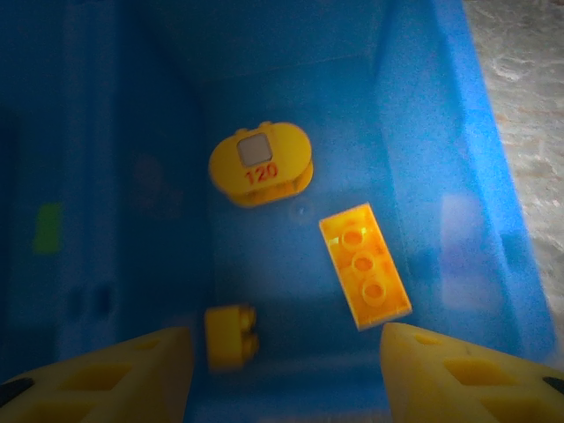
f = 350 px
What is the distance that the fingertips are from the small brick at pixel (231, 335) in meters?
I estimate 0.106m.
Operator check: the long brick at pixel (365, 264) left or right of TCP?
Easy: right.
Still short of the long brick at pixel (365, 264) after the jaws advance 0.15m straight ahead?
No
